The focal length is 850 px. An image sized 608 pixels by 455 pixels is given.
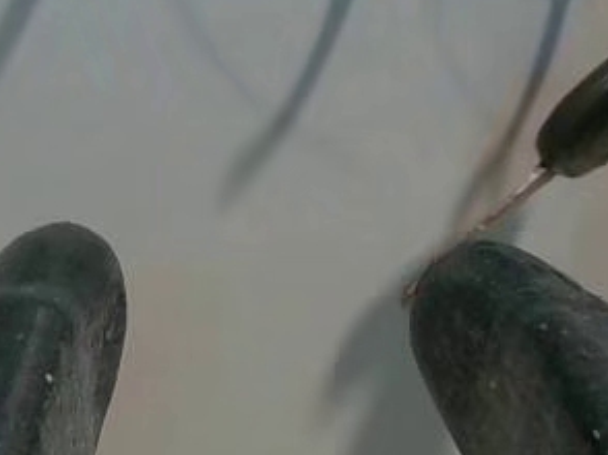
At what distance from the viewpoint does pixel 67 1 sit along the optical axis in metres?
0.139

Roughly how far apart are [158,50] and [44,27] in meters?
0.021

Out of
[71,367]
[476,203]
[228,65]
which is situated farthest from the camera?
[476,203]

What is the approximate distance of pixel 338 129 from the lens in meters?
0.177

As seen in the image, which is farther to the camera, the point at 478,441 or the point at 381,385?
the point at 381,385

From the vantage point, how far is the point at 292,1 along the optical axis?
6.36 inches

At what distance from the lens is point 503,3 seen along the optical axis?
0.188 metres

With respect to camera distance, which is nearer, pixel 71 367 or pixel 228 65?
pixel 71 367

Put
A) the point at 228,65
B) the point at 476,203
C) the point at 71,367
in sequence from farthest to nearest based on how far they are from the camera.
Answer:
the point at 476,203 > the point at 228,65 > the point at 71,367

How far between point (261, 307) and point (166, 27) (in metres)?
0.064

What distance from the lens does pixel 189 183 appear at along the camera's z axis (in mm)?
163

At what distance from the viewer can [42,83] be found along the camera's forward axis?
141 millimetres

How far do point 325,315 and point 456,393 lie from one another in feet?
0.316

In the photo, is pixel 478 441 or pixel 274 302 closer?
pixel 478 441

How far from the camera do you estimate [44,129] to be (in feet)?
0.472

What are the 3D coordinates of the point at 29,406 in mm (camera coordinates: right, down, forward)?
(-21, 14, 64)

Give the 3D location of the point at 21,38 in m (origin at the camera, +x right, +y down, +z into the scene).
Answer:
(-0.047, -0.032, 0.137)

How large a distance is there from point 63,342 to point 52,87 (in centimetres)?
8.1

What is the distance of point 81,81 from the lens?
0.145m

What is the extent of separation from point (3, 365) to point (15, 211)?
8.5 cm

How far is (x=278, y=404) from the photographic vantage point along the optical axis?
195 millimetres

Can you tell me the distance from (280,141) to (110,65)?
0.130ft

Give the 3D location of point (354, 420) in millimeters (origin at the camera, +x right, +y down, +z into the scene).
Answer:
(12, 47, 209)
